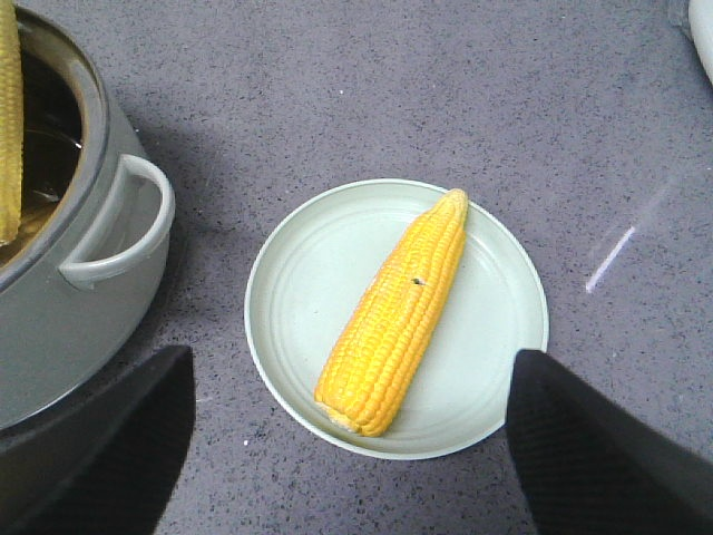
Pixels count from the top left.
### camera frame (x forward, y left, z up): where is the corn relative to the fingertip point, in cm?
(19.6, -1.0, -3.1)

